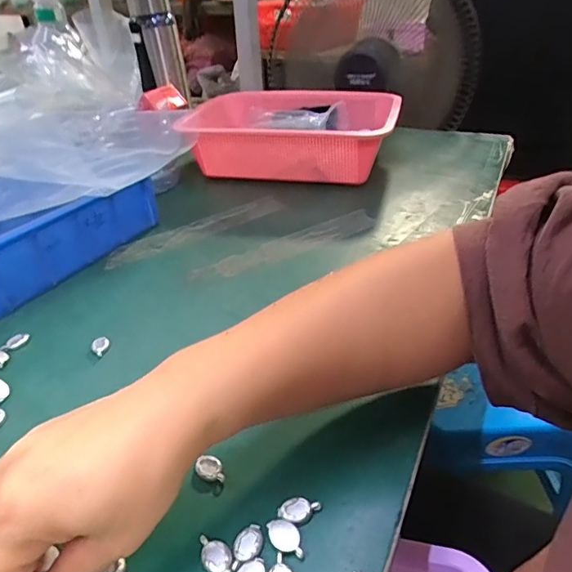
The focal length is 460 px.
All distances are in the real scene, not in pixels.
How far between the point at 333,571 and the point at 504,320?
154 millimetres

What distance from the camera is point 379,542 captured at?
0.238m

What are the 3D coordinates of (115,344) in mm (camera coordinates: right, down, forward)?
(-140, 48, 380)

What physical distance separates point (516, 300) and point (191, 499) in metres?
0.210

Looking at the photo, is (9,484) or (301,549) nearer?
(9,484)

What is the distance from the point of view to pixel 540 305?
0.229 m

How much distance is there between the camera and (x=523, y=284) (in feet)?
0.768

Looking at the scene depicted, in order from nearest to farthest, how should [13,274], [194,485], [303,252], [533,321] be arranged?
1. [533,321]
2. [194,485]
3. [13,274]
4. [303,252]

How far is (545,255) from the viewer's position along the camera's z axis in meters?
0.234

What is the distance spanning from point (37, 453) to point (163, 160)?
37.9 centimetres

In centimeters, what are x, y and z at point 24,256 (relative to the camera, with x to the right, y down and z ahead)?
(-23.9, -2.7, 42.3)

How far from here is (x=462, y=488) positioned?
0.516 m

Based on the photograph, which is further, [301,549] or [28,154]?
[28,154]

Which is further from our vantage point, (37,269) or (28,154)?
(28,154)

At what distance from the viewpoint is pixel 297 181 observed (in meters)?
0.629

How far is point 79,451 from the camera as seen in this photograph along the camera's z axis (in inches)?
7.59

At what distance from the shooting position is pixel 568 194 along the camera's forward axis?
0.239m

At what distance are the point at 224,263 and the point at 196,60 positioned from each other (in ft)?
5.587

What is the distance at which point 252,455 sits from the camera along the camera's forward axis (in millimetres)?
283

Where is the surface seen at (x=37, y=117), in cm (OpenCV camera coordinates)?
(-32.6, -22.2, 60.7)

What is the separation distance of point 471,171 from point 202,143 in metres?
0.375

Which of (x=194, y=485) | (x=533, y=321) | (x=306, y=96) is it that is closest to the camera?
(x=533, y=321)

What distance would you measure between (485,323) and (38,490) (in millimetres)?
232
